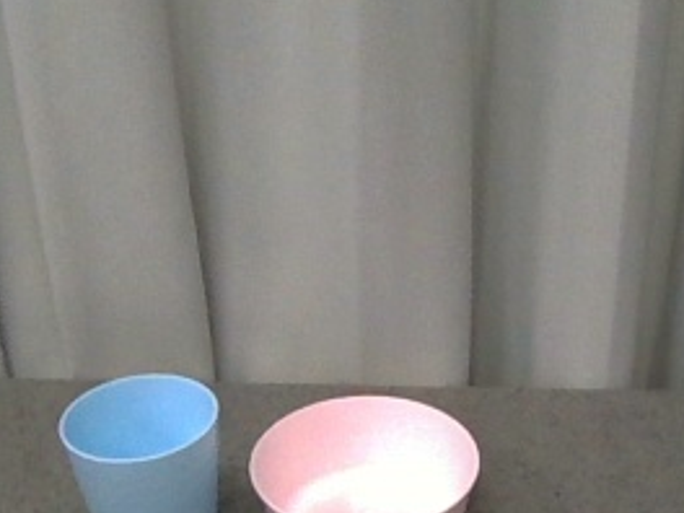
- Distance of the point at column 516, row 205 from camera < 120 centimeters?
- yes
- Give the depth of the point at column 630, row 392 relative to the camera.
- 66.6 centimeters
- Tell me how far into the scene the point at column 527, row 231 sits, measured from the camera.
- 65.7 centimeters
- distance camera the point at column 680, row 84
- 62.3 centimeters
